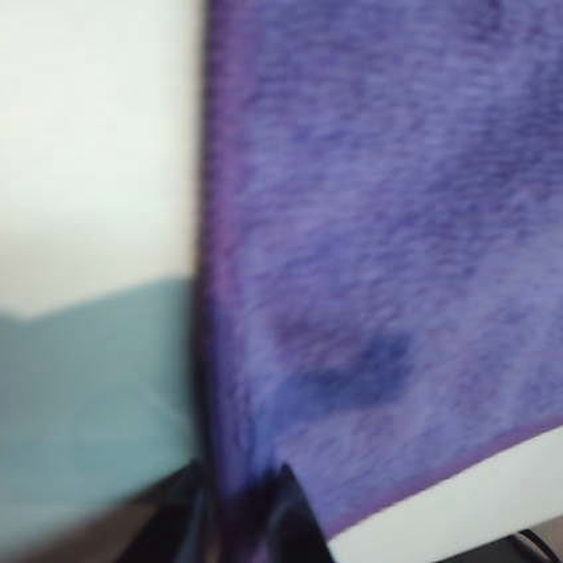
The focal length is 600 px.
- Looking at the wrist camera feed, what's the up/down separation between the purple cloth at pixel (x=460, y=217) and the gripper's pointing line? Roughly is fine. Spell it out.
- Up three centimetres
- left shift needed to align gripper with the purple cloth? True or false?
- False
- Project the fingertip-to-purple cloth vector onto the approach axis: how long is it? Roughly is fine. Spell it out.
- Three centimetres
